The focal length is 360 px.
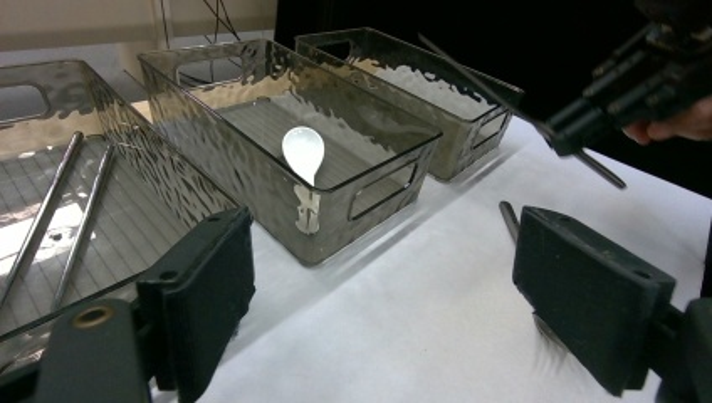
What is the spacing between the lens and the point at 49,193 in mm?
279

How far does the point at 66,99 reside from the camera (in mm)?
324

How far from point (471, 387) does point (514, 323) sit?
68 mm

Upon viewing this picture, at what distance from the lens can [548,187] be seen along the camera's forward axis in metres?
0.429

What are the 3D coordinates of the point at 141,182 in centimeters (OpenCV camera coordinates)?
(-18.5, -1.7, 31.5)

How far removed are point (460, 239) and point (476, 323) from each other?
3.46 inches

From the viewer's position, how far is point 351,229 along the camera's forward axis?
0.288 meters

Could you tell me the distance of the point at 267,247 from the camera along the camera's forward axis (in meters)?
0.285

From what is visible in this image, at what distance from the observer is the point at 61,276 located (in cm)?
23.3

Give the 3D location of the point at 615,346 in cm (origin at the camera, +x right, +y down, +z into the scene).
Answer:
(5.2, 2.9, 7.2)

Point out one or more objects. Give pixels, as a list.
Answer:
- rippled clear plastic bin [126,168]

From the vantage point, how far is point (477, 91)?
48.6 centimetres

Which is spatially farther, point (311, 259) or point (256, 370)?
point (311, 259)

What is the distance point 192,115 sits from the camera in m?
0.308

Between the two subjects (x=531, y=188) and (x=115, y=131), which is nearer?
(x=115, y=131)

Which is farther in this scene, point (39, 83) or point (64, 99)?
point (64, 99)

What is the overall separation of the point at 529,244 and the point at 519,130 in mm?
505

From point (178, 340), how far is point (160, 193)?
0.883 feet
